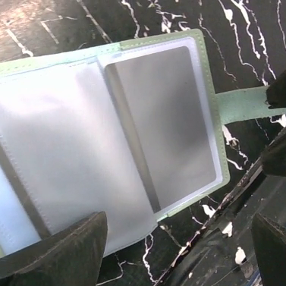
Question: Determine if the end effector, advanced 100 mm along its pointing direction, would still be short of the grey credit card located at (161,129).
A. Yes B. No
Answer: B

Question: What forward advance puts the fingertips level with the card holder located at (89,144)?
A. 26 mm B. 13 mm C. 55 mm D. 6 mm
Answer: A

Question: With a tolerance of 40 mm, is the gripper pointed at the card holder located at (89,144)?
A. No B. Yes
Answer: A

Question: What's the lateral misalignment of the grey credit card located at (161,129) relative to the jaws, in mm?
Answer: 10 mm to the left

